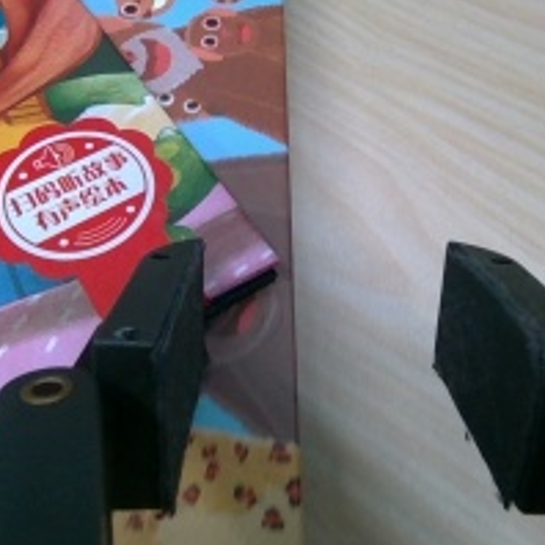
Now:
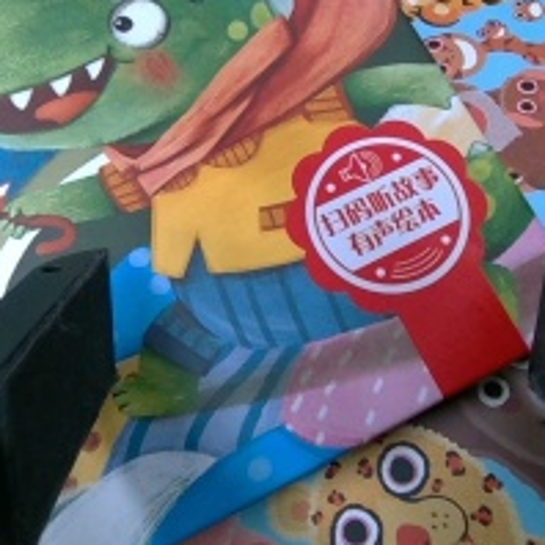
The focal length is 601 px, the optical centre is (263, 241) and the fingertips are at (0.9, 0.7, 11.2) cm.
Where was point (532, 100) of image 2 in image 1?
[215, 36]
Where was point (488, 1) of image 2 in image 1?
out of view
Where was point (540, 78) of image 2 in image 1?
[224, 15]
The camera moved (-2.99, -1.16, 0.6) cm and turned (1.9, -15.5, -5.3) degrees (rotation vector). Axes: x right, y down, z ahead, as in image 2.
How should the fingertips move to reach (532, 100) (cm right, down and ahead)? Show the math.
Same point in image 1: (215, 36)
Lens distortion: small
With the camera's turn undone = (215, 36) rotated by (-1.9, 15.5, 5.3) degrees = (397, 58)
Shift in x = 397 - 532 = -135 px
Pixels from centre = 397 - 263 = 134 px
Depth = (focal length * move right - pixels from centre * move ahead) / shift = (601 * (-2.99) - 134 * 0.6) / (-135) = (-1796.99 - 80.4) / (-135) = -1877.39 / (-135) = 13.9 cm
Right of the camera = (x - centre x) * depth / focal length = (532 - 263) * 13.9 / 601 = 6.2 cm
Down from the camera = (y - centre y) * depth / focal length = (100 - 241) * 13.9 / 601 = -3.3 cm
From the fingertips = (right, down, depth) - fingertips = (6.2, -3.3, 13.9) - (0.9, 0.7, 11.2) = (5.3, -4.0, 2.7) cm
Between the fingers? no
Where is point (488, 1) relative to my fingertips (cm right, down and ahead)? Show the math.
Same point in image 1: out of view, so can't triangulate
Estimated depth: about 15.8 cm
Right of the camera = (x - centre x) * depth / focal length = (488 - 263) * 15.8 / 601 = 5.9 cm
Down from the camera = (y - centre y) * depth / focal length = (1 - 241) * 15.8 / 601 = -6.3 cm
From the fingertips = (right, down, depth) - fingertips = (5.9, -6.3, 15.8) - (0.9, 0.7, 11.2) = (5.0, -7.0, 4.6) cm
Between the fingers? no
